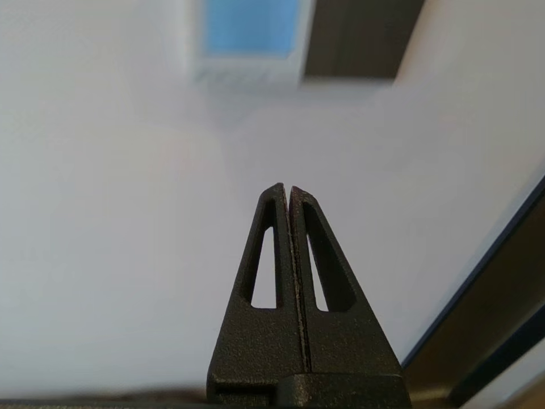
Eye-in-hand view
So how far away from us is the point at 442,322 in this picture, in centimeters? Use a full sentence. In camera coordinates, the point at 442,322 has a depth of 66.2 centimeters.
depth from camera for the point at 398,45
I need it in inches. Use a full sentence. The z-distance from the camera to the point at 398,45 is 10.7 inches.
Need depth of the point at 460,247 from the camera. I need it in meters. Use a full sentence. From where the picture was taken, the point at 460,247 is about 0.508 meters away.
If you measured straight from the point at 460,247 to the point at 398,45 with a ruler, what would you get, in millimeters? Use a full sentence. From the point at 460,247 to the point at 398,45 it is 336 millimeters.
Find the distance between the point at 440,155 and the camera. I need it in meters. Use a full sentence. From the lens, the point at 440,155 is about 0.381 meters away.
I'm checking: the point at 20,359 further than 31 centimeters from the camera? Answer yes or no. yes
